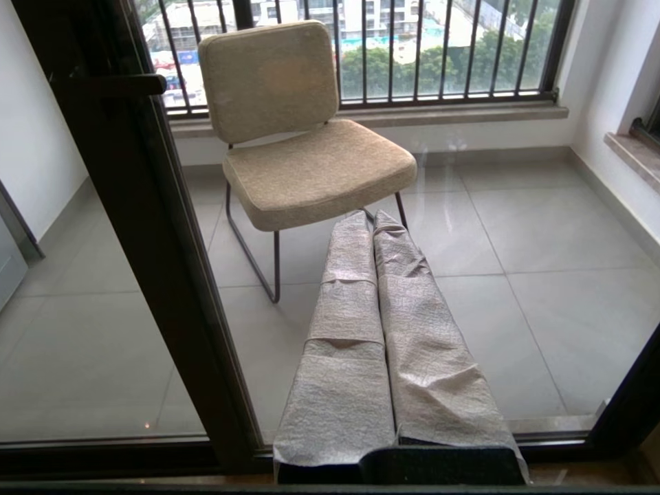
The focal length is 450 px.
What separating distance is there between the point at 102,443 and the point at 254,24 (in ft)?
5.76

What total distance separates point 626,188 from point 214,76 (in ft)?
5.63

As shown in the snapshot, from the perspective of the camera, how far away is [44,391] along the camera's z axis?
141.5cm

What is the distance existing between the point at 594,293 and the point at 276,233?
1148 mm

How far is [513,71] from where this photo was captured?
214.8 centimetres

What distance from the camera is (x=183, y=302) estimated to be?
71.5 cm

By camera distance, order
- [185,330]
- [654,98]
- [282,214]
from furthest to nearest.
[654,98], [282,214], [185,330]

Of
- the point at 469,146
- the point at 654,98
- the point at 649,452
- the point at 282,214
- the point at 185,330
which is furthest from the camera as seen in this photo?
the point at 469,146

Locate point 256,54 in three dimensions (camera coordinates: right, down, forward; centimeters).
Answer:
(-26.9, -70.9, 166.2)

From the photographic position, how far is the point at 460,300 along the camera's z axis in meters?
1.61

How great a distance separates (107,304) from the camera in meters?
1.68

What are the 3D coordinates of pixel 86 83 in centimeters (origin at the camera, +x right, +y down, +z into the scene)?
(-25.8, -17.3, 47.6)

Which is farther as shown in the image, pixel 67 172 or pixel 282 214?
pixel 67 172

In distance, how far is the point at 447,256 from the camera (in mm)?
1778

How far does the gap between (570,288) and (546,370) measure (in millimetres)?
390

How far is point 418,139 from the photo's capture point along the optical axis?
224.4cm

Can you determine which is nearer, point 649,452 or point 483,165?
point 649,452

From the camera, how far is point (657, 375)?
0.82 meters

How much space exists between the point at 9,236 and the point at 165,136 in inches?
60.21

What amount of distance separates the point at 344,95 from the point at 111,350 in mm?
1544

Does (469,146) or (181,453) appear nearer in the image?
(181,453)

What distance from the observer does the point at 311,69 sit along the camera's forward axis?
5.820ft

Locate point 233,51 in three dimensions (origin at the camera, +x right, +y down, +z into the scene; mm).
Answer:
(-346, -704, 1621)
